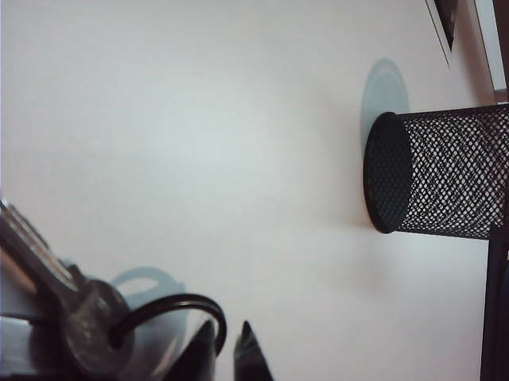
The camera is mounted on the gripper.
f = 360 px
<question>I need to line up with the black basket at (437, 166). How far sideways?</question>
<answer>0.12 m right</answer>
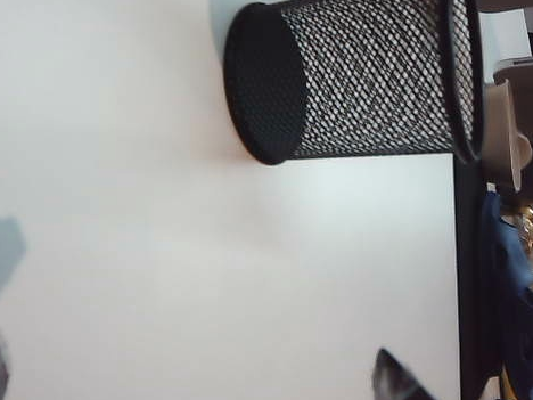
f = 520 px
<question>I need to line up with the black basket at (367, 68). How far sideways?</question>
<answer>0.06 m right</answer>
